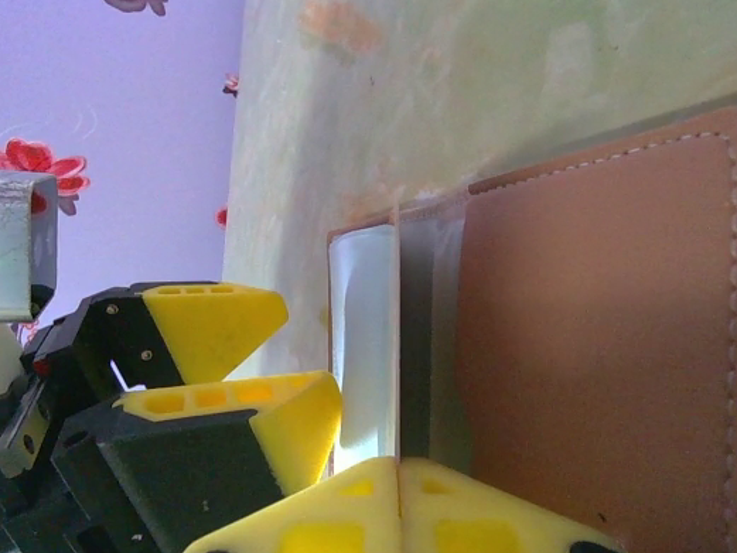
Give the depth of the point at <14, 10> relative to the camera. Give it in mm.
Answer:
647 mm
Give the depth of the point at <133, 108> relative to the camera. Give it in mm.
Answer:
693 mm
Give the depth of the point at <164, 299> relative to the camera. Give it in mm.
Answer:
245 mm
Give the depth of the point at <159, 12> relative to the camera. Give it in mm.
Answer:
702 mm
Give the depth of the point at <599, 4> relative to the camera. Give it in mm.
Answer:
93 mm
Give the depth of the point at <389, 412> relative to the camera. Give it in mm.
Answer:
144 mm
